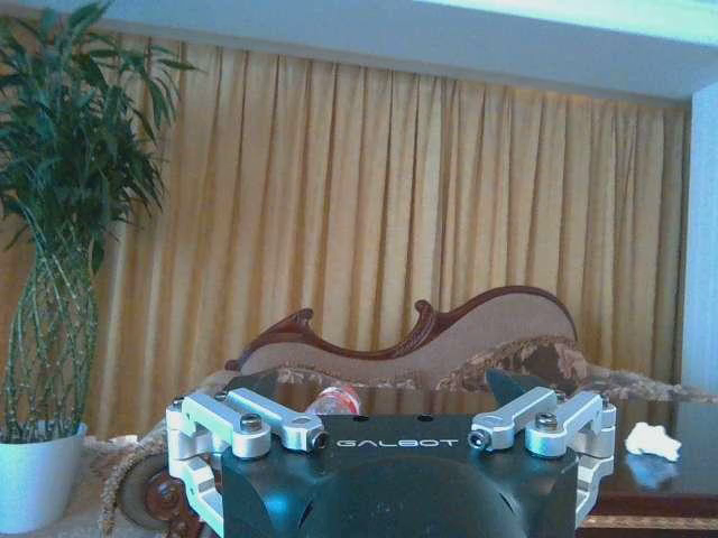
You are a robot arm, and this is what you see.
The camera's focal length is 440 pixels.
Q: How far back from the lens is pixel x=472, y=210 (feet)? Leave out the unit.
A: 9.1
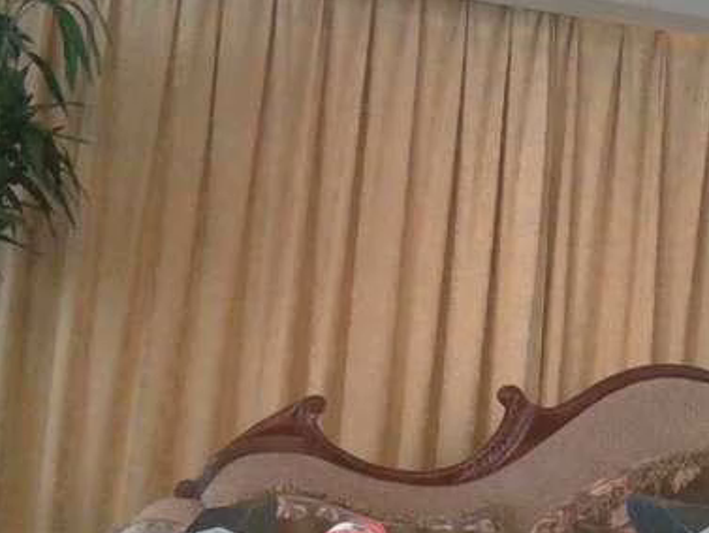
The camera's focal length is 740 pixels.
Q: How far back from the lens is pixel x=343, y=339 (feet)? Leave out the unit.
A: 8.5
